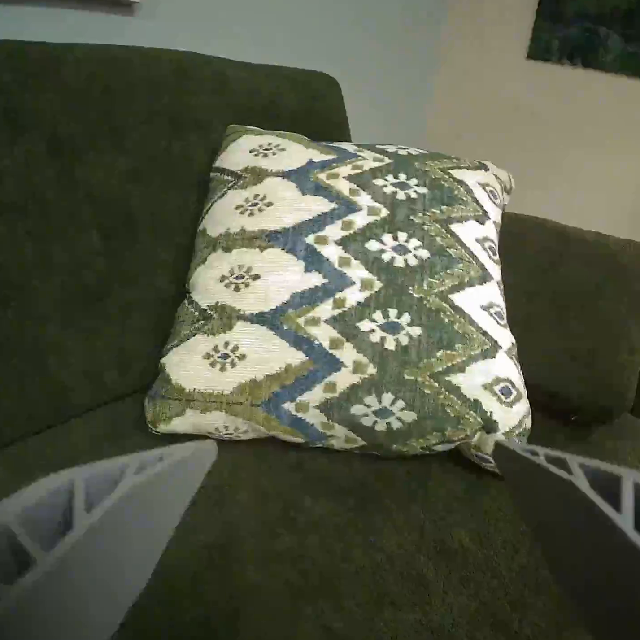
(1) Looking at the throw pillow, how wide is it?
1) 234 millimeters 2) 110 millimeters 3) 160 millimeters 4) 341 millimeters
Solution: 4
